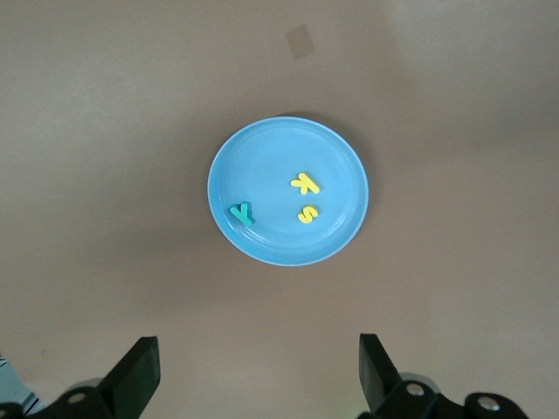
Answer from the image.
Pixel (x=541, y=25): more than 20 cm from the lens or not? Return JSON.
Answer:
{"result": true}
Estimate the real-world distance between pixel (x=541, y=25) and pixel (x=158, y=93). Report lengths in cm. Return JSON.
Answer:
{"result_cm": 41.9}
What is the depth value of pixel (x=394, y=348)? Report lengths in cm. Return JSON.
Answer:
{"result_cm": 54.0}
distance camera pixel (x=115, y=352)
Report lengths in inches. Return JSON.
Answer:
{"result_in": 23.6}
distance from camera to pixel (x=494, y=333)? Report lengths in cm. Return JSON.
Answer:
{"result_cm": 51.0}
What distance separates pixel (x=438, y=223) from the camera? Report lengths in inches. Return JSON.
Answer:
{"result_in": 17.4}
